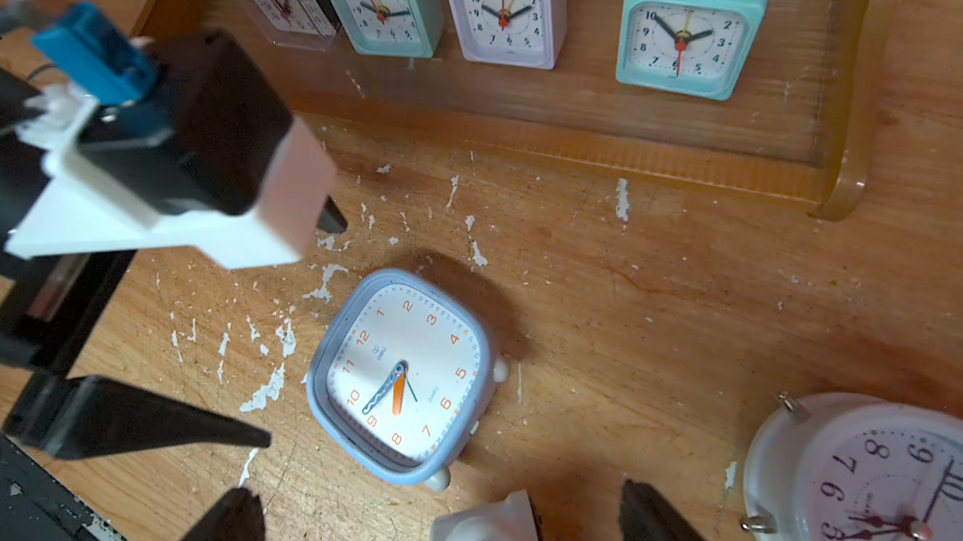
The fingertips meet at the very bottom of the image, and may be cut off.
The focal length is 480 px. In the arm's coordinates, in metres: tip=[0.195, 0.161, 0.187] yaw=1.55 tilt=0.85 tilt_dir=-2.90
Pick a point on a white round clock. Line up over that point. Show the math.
White round clock: pixel (905, 522)
Spot straight below the gripper: (535, 461)
Gap right in the picture ≈ 0.138 m
Gap up in the picture ≈ -0.015 m
Picture right, in the arm's axes = (cos(yaw), sin(yaw)) = (cos(1.55), sin(1.55)) = (0.021, 1.000)
Picture up, in the arm's axes = (-sin(yaw), cos(yaw)) = (-1.000, 0.021)
Move = gap right · picture right + gap up · picture up = 0.138 · (0.021, 1.000) + (-0.015) · (-1.000, 0.021) = (0.018, 0.138) m
Target = tip + move = (0.195, 0.161) + (0.018, 0.138) = (0.213, 0.299) m
Length of the move = √(0.018² + 0.138²) = 0.139 m
Already lined up (within 0.02 m)? 0.139 ≥ 0.02, so no
